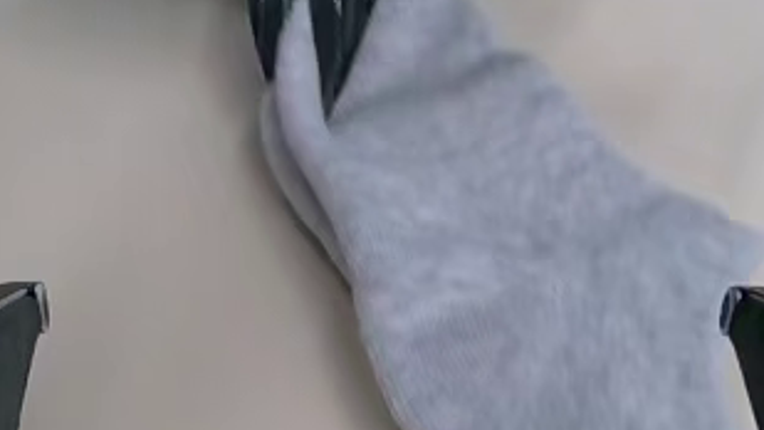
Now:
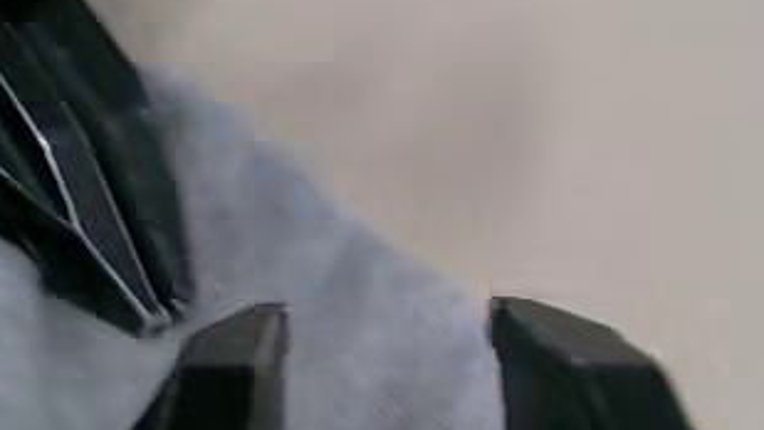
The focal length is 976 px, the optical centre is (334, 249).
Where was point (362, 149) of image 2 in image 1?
[542, 33]
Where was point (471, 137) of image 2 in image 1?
[616, 42]
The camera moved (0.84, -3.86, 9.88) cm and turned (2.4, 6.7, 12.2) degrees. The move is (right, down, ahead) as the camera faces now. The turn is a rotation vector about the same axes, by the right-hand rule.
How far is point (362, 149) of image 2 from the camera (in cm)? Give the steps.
Same point in image 1: (542, 33)
Lens distortion: small
Corrected for the turn = (542, 33) rotated by (-2.4, -6.7, -12.2) degrees = (380, 52)
Parallax in y = 52 - 149 = -97 px
Pixels from centre = 52 - 249 = -197 px
Depth = (focal length * move down - pixels from centre * move ahead) / parallax = (976 * (-3.86) - (-197) * 9.88) / (-97) = (-3767.36 - (-1946.36)) / (-97) = -1821 / (-97) = 18.8 cm
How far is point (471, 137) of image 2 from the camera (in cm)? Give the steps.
Same point in image 1: (616, 42)
Lens distortion: small
Corrected for the turn = (616, 42) rotated by (-2.4, -6.7, -12.2) degrees = (451, 47)
Parallax in y = 47 - 137 = -90 px
Pixels from centre = 47 - 249 = -202 px
Depth = (focal length * move down - pixels from centre * move ahead) / parallax = (976 * (-3.86) - (-202) * 9.88) / (-90) = (-3767.36 - (-1995.76)) / (-90) = -1771.6 / (-90) = 19.7 cm
